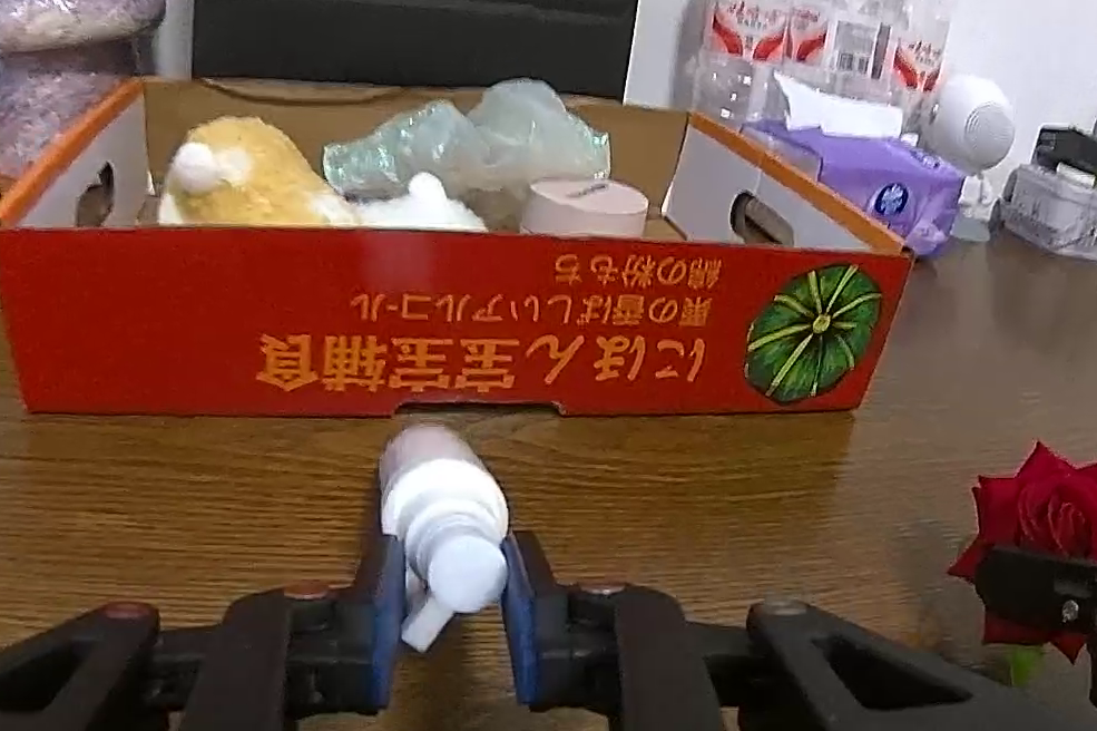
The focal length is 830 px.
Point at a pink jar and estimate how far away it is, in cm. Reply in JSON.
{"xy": [585, 211], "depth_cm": 34.4}
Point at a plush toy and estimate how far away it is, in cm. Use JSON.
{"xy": [240, 178], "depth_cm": 29.0}
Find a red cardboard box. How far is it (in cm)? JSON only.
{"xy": [440, 329], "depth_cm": 26.8}
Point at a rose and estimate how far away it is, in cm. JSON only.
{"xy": [1058, 507], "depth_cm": 17.3}
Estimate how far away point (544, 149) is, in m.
0.363
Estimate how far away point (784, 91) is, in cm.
50.6
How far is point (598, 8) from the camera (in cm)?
44.5
